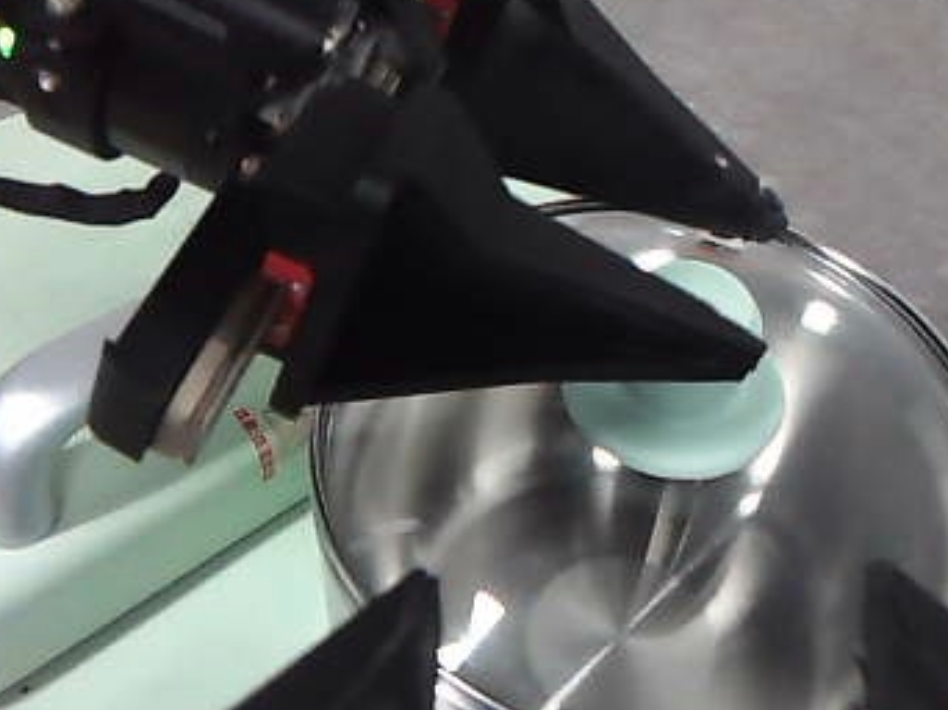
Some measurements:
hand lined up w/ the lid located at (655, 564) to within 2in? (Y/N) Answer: N
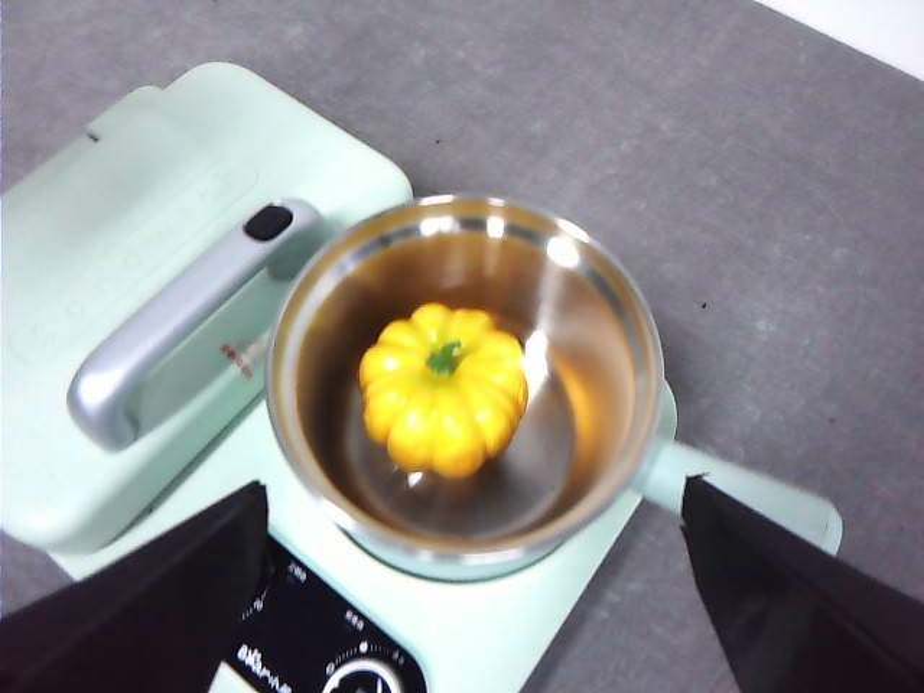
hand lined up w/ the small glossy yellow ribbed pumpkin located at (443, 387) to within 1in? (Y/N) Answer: N
